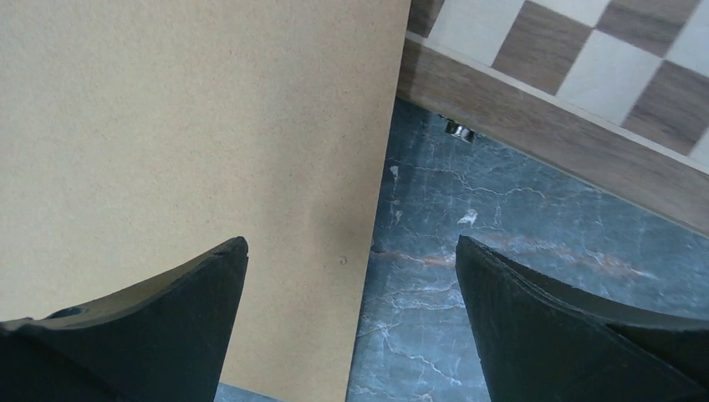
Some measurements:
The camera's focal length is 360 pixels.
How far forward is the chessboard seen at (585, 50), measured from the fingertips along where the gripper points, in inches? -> about 2.5 in
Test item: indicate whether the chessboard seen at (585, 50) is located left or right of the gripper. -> right
